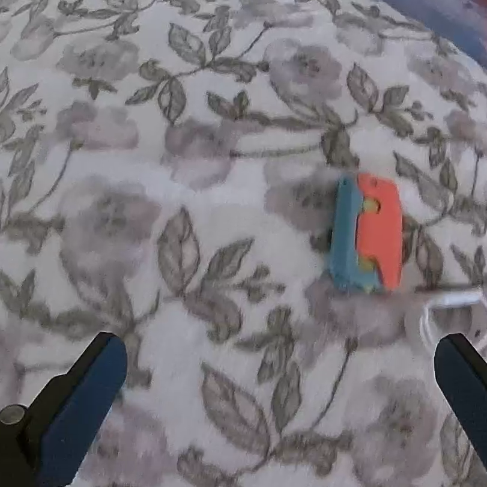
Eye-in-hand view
If y counts upward from the bottom of the image, does max(y of the orange-and-blue toy at (x=367, y=233), y of the white strap at (x=454, y=317)) equal the y of the orange-and-blue toy at (x=367, y=233)?
Answer:
yes
Compared with the orange-and-blue toy at (x=367, y=233), does the white strap at (x=454, y=317) have more room between it and the photo's bottom edge?
Answer:
no
Which side of the orange-and-blue toy at (x=367, y=233) is the midpoint between the white strap at (x=454, y=317) and the orange-and-blue toy at (x=367, y=233), left or right?
Answer:
right
If the orange-and-blue toy at (x=367, y=233) and the white strap at (x=454, y=317) traded places, would the orange-and-blue toy at (x=367, y=233) then be on the left or right of the white strap at (x=454, y=317) in the photo?
Answer:
right
